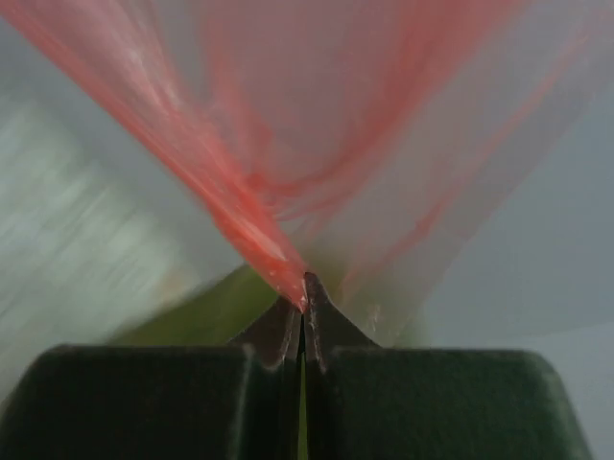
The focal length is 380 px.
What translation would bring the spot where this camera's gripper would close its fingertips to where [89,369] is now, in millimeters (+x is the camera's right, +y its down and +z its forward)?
(-18, -7, -115)

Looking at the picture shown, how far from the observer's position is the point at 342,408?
34mm

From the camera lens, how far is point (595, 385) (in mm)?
375

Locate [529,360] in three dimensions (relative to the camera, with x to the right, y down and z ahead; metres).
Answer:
(0.020, 0.011, 0.033)

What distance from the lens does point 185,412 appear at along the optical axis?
3.1 centimetres

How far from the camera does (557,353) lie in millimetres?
390

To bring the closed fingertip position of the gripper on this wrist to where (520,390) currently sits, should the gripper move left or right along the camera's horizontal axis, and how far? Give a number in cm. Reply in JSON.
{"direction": "right", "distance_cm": 1.9}

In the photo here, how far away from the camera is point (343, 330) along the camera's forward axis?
9.1 cm

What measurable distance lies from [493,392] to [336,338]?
5.6cm

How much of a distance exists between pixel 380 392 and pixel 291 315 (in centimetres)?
7.2

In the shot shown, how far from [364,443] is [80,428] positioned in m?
0.023

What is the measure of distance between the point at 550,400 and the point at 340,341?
0.056 m

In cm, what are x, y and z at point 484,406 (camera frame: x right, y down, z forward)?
(1.4, 1.4, 3.0)

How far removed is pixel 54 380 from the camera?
0.111 ft

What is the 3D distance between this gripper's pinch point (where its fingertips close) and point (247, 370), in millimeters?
111

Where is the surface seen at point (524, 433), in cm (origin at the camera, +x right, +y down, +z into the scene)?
(1.7, 1.6, 2.9)

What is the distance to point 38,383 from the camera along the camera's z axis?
0.105 feet

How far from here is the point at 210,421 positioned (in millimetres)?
31

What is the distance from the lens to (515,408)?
0.100 ft
